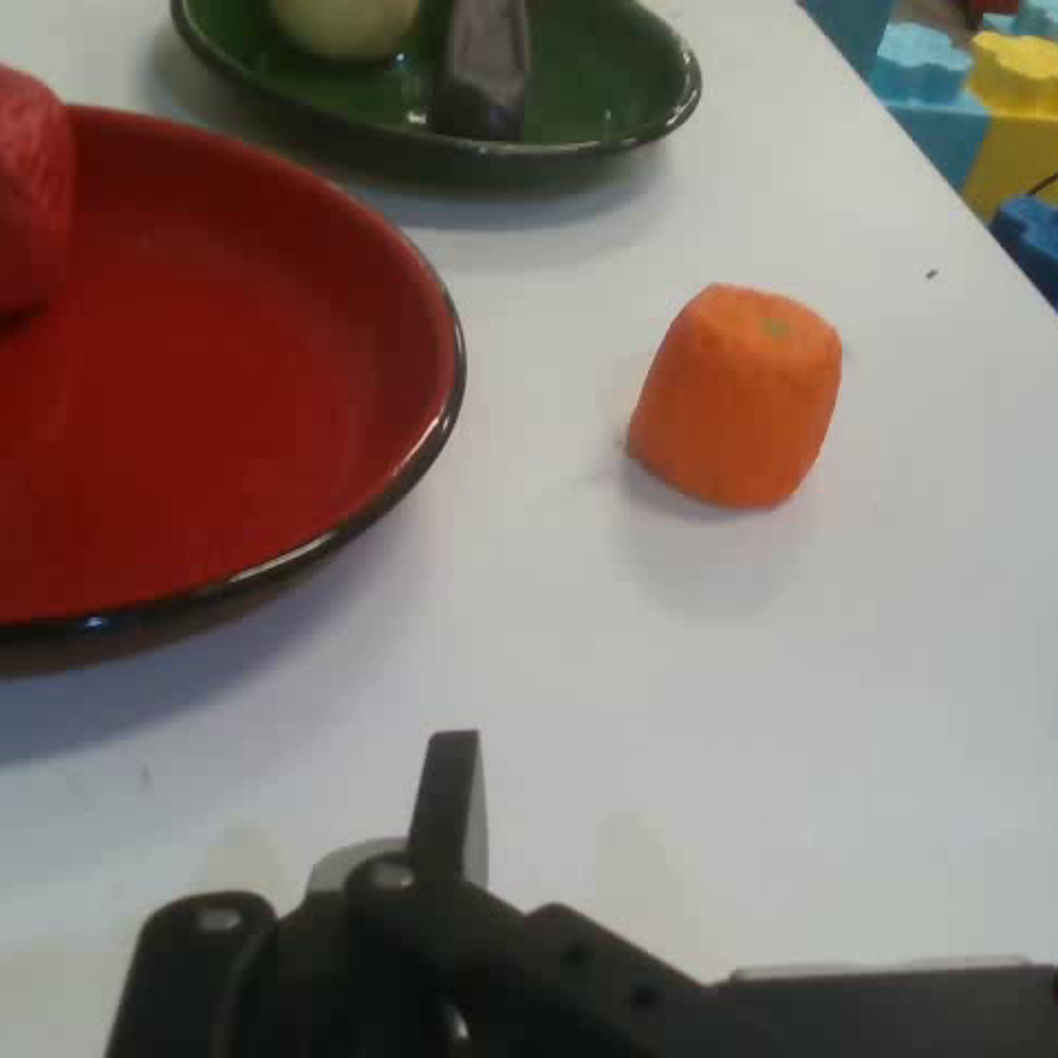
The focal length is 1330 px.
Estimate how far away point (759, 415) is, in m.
0.39
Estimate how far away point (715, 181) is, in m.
0.58
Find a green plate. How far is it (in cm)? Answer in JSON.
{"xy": [591, 100], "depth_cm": 60.5}
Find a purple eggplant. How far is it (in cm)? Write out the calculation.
Position in the image: (479, 65)
Endpoints: (444, 63), (530, 73)
Size in pixels = √((530 - 444)² + (73 - 63)²) = 87 px
Actual size ≈ 3.4 cm
Distance = focal length · actual size / size in pixels = 1330 · 3.4 / 87 = 52.0 cm
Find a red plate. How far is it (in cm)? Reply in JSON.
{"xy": [150, 419], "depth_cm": 38.2}
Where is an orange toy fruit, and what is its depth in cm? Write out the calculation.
Position in the image: (737, 397)
Endpoints: (699, 501), (779, 296)
Size in pixels = √((779 - 699)² + (501 - 296)²) = 220 px
Actual size ≈ 6.8 cm
Distance = focal length · actual size / size in pixels = 1330 · 6.8 / 220 = 41.1 cm
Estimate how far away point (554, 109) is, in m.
0.59
